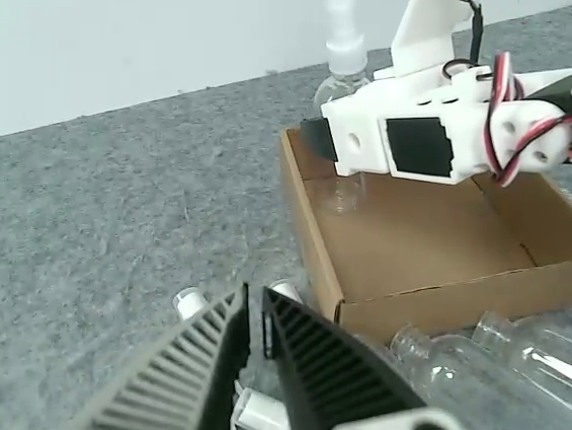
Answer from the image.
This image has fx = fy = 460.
Is the spot at (177, 128) less than 0.2 m from the camera? Write 1 for yes and 0 for no. 0
Is the grey mat near (128, 207) less than 0.2 m from the camera? Write 1 for yes and 0 for no. 0
Is the spot at (50, 297) less than 0.6 m from the camera? Write 1 for yes and 0 for no. 1
